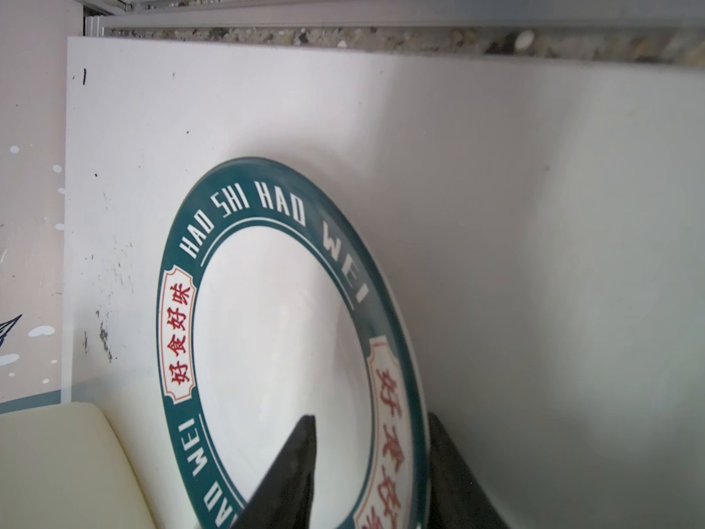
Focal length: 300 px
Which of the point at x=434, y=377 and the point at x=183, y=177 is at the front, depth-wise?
the point at x=434, y=377

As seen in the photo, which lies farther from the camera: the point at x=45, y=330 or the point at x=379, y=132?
the point at x=45, y=330

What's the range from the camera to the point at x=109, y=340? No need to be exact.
32cm

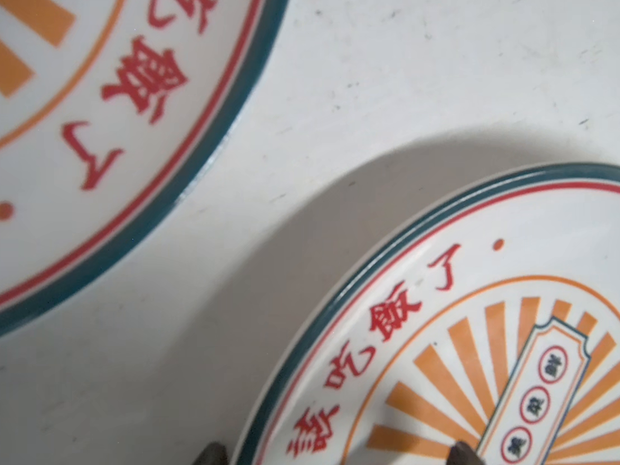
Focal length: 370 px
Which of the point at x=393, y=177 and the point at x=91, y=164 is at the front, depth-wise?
the point at x=91, y=164

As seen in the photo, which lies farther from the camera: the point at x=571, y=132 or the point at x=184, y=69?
the point at x=571, y=132

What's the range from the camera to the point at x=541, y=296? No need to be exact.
10cm

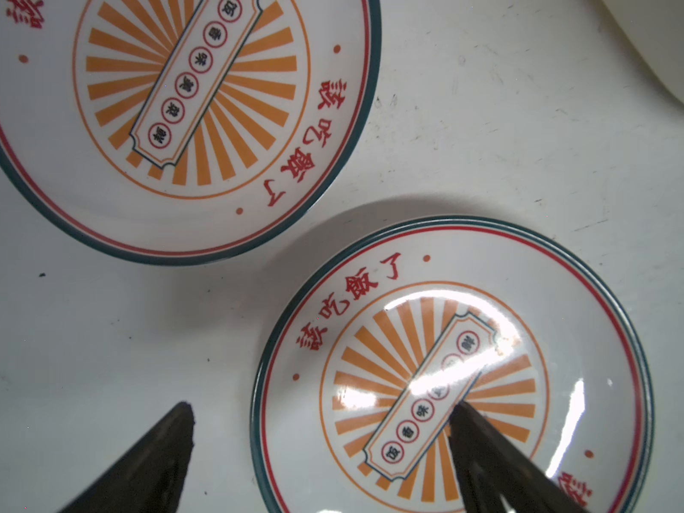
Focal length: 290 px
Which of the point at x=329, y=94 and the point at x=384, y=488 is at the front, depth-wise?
the point at x=329, y=94

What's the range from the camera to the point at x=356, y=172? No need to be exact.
14cm

